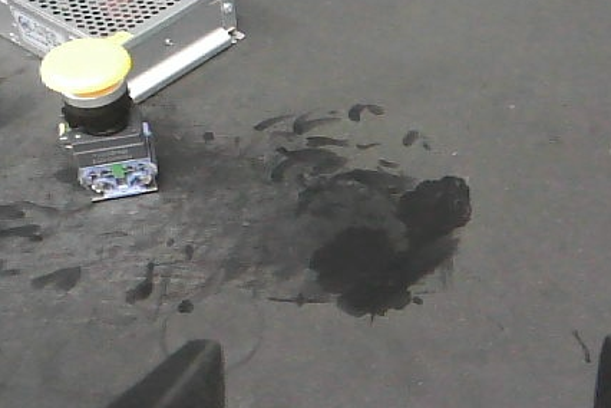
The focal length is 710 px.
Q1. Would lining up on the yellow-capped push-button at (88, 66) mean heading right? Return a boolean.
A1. false

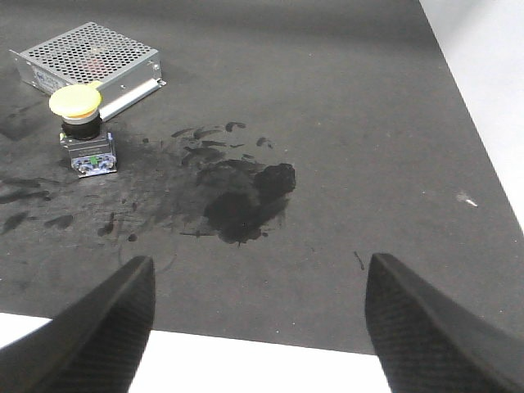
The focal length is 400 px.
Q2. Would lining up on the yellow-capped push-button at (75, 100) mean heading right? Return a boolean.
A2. false

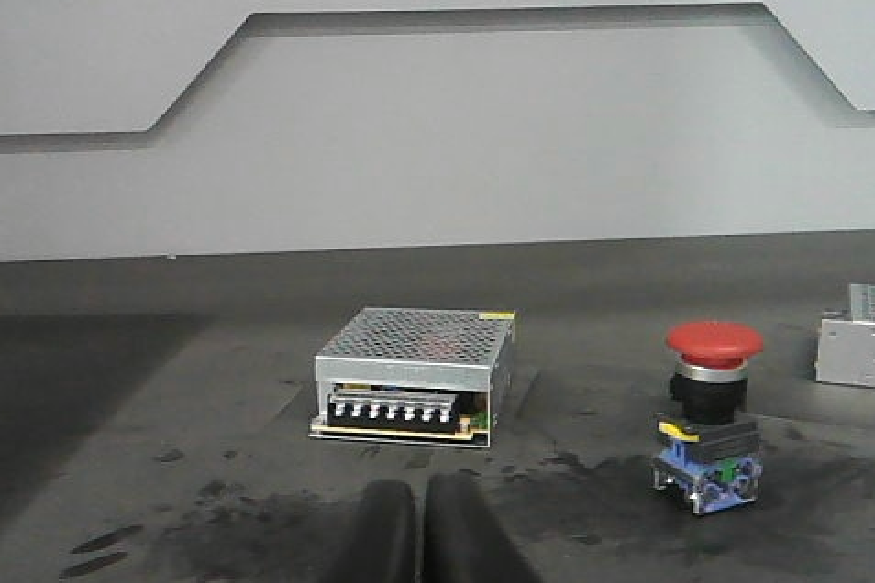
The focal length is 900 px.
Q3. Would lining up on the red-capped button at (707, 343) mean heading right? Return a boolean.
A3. true

